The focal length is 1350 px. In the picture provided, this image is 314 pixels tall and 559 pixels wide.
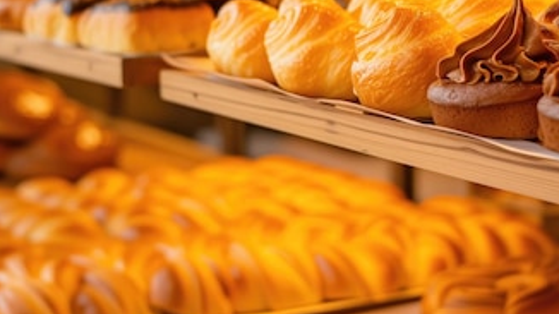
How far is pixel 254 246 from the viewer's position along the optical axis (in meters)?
3.07

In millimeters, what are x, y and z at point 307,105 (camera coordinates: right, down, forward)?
(43, -79, 2069)

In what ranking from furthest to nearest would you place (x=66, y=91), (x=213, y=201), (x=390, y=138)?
1. (x=66, y=91)
2. (x=213, y=201)
3. (x=390, y=138)

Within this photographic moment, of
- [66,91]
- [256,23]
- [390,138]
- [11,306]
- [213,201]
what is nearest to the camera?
[390,138]

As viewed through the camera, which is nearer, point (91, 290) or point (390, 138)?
point (390, 138)

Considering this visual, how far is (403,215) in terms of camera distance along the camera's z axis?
129 inches

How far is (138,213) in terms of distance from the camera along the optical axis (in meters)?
3.43

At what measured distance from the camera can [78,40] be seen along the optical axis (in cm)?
279

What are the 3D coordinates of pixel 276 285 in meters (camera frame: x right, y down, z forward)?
(-0.01, 0.28, 2.95)

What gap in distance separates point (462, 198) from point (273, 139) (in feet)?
10.9

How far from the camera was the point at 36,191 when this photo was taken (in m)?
3.89

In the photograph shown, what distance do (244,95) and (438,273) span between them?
0.78 meters

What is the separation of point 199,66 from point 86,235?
0.97 meters

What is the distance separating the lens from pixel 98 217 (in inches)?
140

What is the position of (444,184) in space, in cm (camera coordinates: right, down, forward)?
(47, 8, 385)

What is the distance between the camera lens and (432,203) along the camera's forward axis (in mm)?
3366

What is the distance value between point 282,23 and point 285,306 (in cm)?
92

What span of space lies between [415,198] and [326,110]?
1728 millimetres

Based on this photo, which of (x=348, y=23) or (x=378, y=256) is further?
(x=378, y=256)

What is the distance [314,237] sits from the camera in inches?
123

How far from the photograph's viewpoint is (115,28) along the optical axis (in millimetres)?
2635

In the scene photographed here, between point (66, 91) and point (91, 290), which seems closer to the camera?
point (91, 290)

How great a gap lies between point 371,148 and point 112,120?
3.46m
